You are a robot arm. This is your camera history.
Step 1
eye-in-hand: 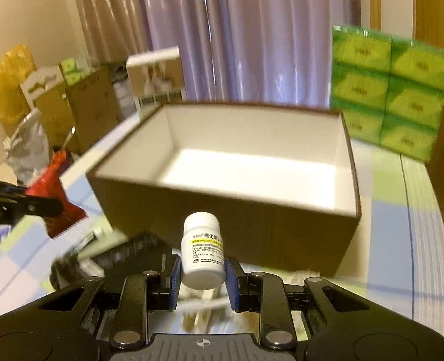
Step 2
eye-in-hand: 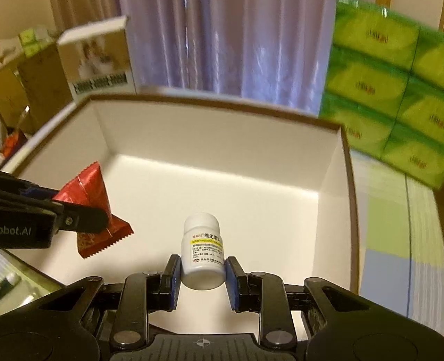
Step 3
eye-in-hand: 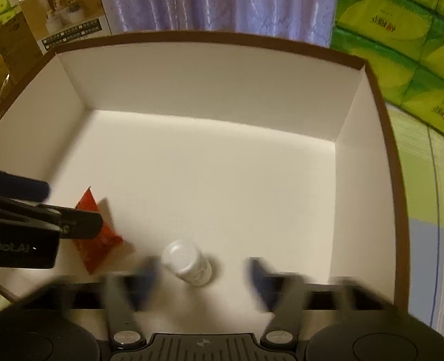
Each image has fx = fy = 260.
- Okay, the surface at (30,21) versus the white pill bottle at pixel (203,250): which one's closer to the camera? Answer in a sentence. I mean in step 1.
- Looking at the surface at (30,21) and the white pill bottle at pixel (203,250), the camera sits closer to the white pill bottle at pixel (203,250).
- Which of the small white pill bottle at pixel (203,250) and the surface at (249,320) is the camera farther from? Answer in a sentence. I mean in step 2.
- Between the small white pill bottle at pixel (203,250) and the surface at (249,320), the greater distance from the camera belongs to the surface at (249,320).
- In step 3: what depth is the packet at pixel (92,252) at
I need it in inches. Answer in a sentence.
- Measured from the camera, the packet at pixel (92,252) is 8.6 inches away.
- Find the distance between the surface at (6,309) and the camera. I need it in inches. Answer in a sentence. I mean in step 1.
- The camera sees the surface at (6,309) at a depth of 10.7 inches.
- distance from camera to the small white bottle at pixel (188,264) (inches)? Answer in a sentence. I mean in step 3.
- Measured from the camera, the small white bottle at pixel (188,264) is 6.4 inches away.
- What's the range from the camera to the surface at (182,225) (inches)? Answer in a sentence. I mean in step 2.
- The estimated depth of the surface at (182,225) from the camera is 12.4 inches.
